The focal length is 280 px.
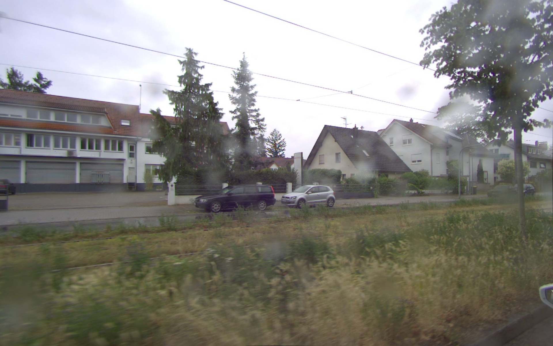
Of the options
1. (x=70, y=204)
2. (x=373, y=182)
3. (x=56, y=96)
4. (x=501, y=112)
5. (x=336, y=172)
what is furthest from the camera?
(x=56, y=96)

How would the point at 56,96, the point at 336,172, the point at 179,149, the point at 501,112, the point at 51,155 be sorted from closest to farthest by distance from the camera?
the point at 501,112
the point at 179,149
the point at 336,172
the point at 51,155
the point at 56,96

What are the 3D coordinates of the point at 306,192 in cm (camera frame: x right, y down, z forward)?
(183, 111, 1850)

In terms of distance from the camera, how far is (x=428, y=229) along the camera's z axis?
555 cm

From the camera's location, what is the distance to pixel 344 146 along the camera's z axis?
1418 inches

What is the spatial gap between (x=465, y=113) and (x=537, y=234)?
283ft

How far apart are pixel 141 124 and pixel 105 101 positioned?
6.17 m

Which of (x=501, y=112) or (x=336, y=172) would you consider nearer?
(x=501, y=112)

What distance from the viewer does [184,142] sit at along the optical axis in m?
20.4

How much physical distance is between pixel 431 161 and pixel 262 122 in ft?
95.9

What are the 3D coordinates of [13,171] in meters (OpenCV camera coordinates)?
(-31.57, -0.34, 33.81)

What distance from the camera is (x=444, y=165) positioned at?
43.3 m

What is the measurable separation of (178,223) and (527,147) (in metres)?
74.7

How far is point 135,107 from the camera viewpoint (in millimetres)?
43408

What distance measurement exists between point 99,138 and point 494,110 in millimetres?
43122

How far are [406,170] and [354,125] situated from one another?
28.5 ft

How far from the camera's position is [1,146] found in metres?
33.0

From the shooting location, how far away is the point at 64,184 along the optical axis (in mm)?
35936

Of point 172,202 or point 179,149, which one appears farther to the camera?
point 179,149

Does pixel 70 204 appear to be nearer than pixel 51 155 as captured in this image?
Yes

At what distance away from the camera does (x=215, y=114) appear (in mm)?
20621

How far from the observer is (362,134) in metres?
41.1

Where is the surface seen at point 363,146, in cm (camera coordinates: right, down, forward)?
(1139, -370, 3818)
